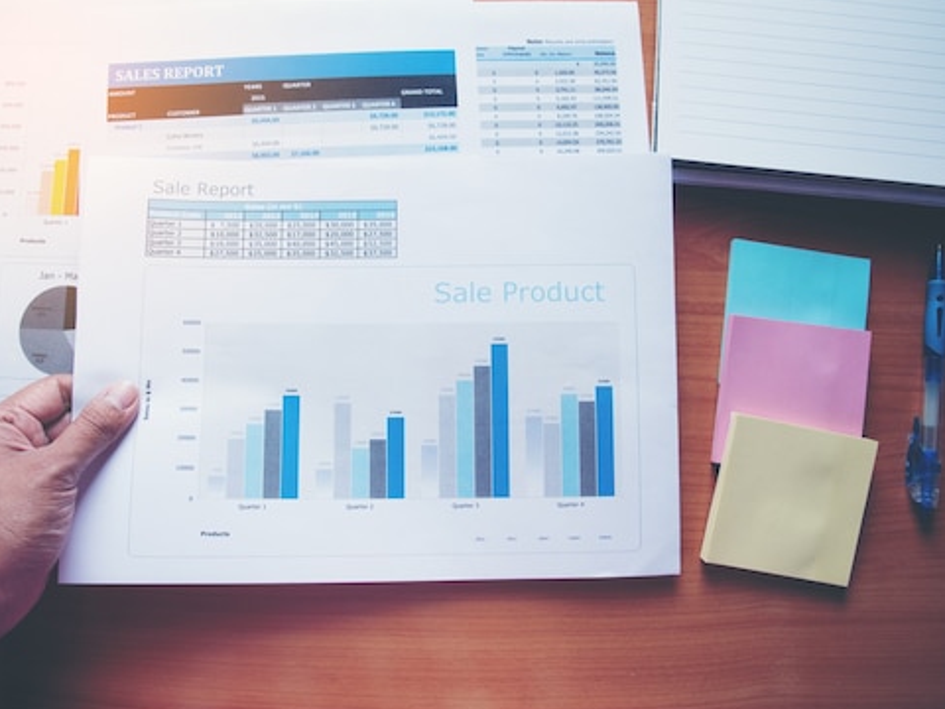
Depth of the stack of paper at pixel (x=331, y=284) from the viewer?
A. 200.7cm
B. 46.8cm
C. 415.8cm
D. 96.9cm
B
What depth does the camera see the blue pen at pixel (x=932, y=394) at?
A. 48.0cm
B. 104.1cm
A
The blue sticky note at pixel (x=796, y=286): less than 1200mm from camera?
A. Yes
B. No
A
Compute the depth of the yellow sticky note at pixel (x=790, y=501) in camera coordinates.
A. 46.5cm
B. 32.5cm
A
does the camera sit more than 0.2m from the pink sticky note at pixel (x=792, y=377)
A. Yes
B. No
A
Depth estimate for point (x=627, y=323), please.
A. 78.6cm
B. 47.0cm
B
